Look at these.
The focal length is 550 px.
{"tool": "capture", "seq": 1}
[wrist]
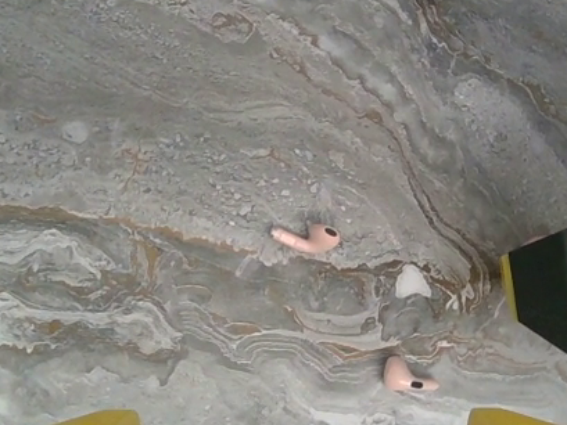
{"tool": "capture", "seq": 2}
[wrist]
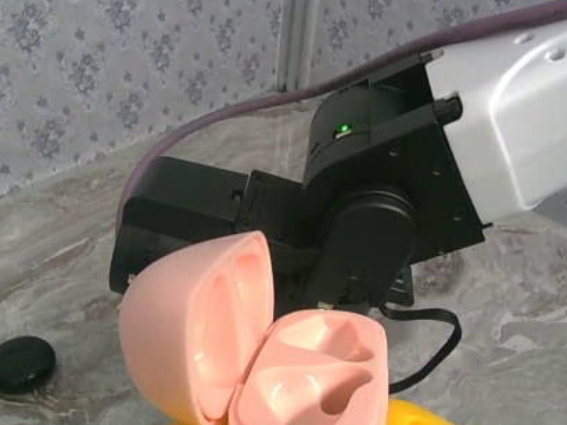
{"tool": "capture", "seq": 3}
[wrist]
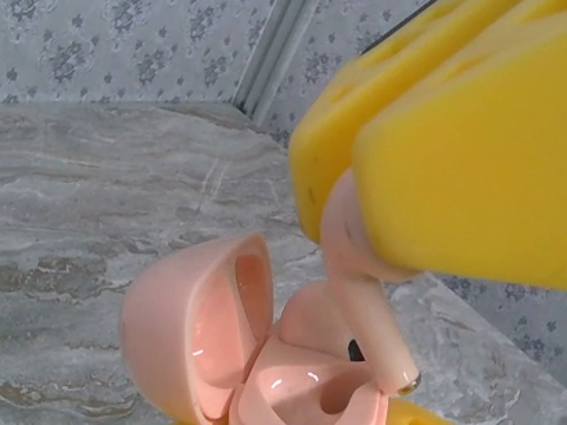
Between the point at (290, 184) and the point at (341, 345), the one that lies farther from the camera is the point at (290, 184).
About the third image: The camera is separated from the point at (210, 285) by 74 millimeters.
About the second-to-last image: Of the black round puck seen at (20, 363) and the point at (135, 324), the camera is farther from the black round puck seen at (20, 363).
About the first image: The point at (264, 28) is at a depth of 281 millimeters.
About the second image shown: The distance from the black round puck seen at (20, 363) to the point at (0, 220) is 216 millimeters.
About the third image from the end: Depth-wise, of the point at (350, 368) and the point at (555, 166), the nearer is the point at (350, 368).
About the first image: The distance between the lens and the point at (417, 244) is 290 millimeters.
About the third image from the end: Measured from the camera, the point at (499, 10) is 343 millimeters away.
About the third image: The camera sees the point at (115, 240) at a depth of 454 millimeters.
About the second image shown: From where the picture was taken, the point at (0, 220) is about 568 millimeters away.
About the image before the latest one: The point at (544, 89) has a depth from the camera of 178 millimeters.
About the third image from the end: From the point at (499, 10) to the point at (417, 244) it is 166 millimeters.
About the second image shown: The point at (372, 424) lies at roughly 65 millimeters from the camera.
